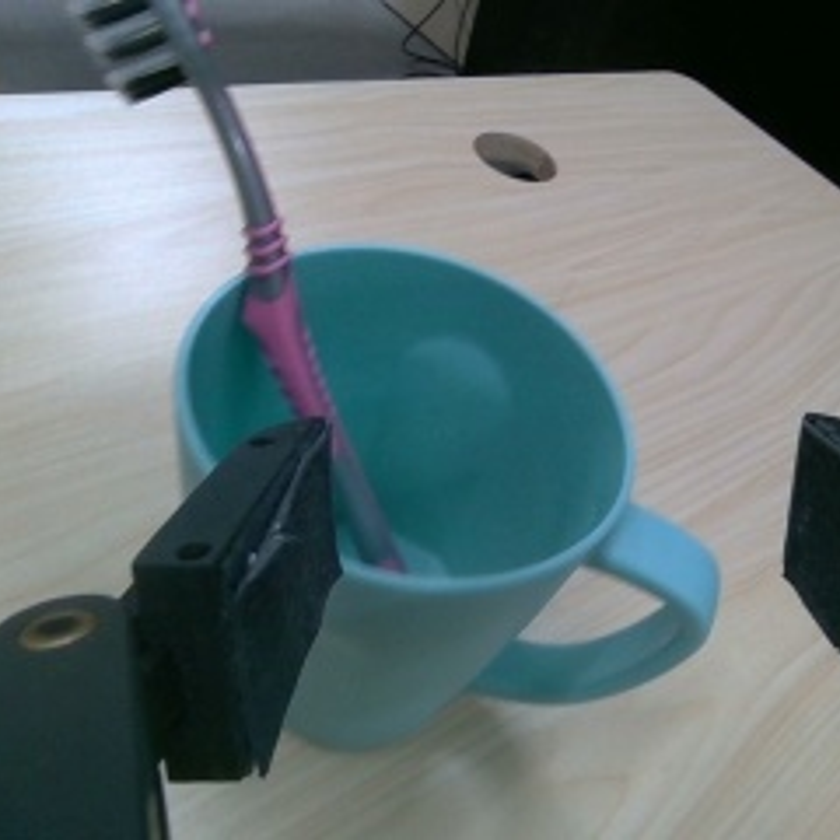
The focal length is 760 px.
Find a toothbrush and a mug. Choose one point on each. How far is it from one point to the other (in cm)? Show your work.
Toothbrush: pixel (278, 295), depth ≈ 14.5 cm
Mug: pixel (449, 526), depth ≈ 21.9 cm
Offset in the image plane ≈ 6.1 cm
Depth offset = 21.9 − 14.5 = 7.4 cm
Straight-line distance = √(offset in the image plane² + depth offset²) = √(6.1² + 7.4²) = 9.6 cm
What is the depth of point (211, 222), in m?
0.31
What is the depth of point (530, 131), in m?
0.45
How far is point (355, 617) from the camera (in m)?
0.12
